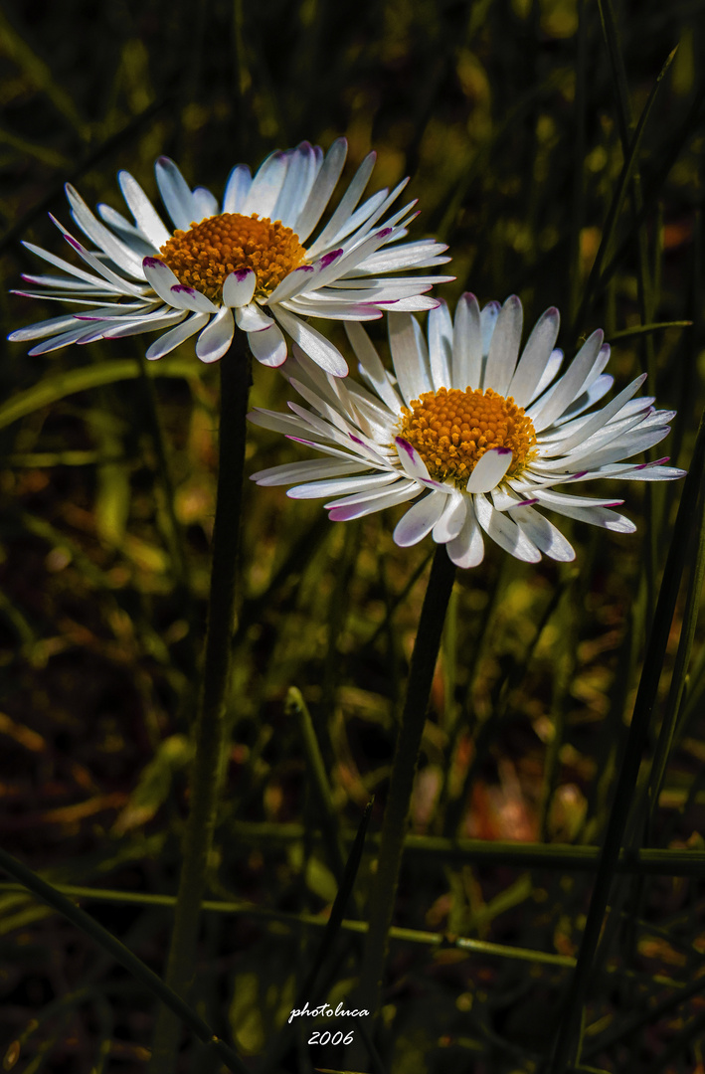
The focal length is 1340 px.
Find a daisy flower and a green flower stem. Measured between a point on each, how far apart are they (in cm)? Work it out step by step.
Daisy flower: pixel (238, 261), depth ≈ 7.5 cm
Green flower stem: pixel (404, 777), depth ≈ 7.3 cm
Difference across the image ≈ 3.0 cm
Depth difference = 7.5 − 7.3 = 0.2 cm
Total distance = √(difference across the image² + depth difference²) = √(3.0² + 0.2²) = 3.0 cm
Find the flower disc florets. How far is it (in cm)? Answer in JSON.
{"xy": [232, 253], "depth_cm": 7.5}
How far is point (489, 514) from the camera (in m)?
0.069
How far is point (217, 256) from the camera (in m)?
0.075
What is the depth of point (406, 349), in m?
0.079
